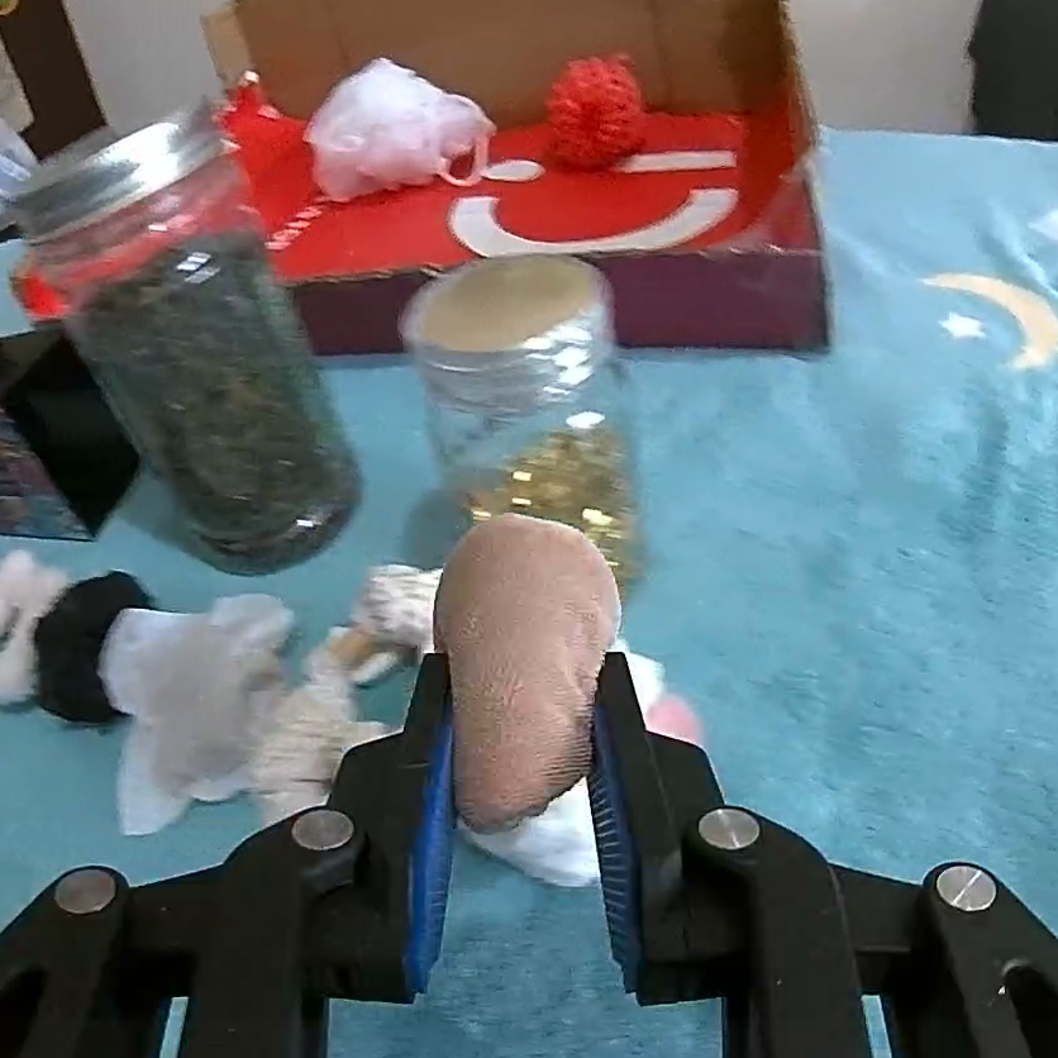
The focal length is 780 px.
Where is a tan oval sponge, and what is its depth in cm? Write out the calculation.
Pixel: (527, 611)
Edges: (451, 673), (597, 673)
Size in the image = 597 - 451 = 146 px
Real size: about 2.1 cm
Depth = focal length * real size / size in the image = 780 * 2.1 / 146 = 11.2 cm
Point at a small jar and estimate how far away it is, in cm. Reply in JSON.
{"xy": [513, 343], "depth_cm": 13.9}
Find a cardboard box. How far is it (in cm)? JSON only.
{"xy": [724, 280], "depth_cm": 22.7}
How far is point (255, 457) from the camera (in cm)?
19.8
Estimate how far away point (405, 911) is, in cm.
7.0
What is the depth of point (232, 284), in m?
0.17
